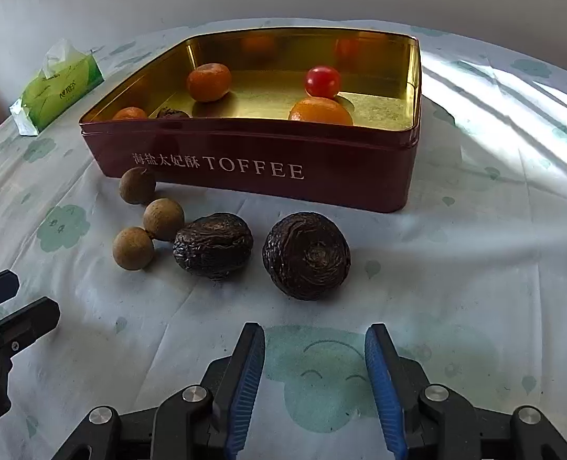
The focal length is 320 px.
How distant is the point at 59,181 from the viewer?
0.809ft

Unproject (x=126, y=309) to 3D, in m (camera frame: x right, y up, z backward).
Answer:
(-0.083, -0.040, -0.151)

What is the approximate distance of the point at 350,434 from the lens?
102mm

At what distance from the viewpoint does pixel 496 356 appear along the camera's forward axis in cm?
10.9

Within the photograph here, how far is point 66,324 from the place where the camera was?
0.15 meters

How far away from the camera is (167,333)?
140 mm

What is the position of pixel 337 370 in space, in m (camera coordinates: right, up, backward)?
(0.021, -0.056, -0.120)

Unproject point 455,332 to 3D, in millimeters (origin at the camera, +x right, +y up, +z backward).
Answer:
(74, -44, -121)

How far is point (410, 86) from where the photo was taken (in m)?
0.26

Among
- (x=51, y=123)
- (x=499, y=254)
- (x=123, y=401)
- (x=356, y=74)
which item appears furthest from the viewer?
(x=51, y=123)

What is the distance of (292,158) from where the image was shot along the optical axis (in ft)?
0.53

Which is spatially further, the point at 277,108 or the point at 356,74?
the point at 356,74

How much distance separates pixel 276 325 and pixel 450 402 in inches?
3.32

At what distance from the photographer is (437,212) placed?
0.540ft

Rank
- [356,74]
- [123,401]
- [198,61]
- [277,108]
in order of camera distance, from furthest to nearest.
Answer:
[198,61]
[356,74]
[277,108]
[123,401]

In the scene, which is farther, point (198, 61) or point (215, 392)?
point (198, 61)

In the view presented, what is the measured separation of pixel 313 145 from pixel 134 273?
0.12 metres

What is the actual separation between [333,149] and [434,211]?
68 millimetres

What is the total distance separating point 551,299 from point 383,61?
0.24m

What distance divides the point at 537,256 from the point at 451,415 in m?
0.13

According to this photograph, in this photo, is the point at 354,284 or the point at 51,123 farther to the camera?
the point at 51,123

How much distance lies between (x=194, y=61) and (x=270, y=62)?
0.09 m

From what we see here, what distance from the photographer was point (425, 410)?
0.07 m
